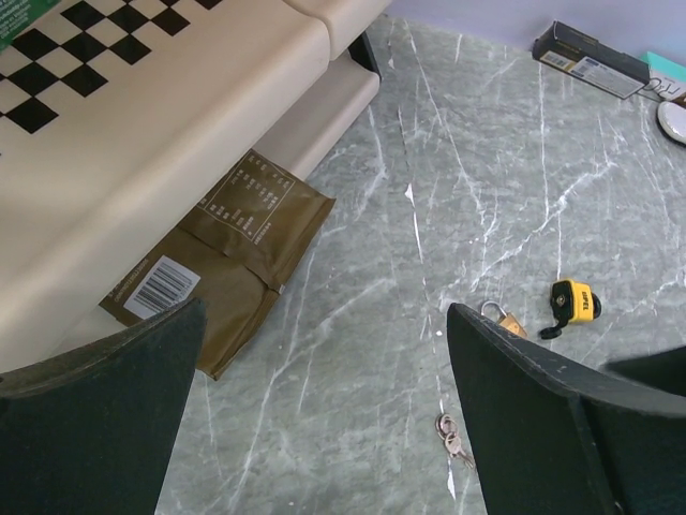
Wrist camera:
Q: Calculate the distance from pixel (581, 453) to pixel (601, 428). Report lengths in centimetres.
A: 0.7 centimeters
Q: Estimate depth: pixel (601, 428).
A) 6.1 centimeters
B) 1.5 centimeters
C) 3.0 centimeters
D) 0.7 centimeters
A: A) 6.1 centimeters
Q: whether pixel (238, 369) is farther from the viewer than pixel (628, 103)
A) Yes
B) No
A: B) No
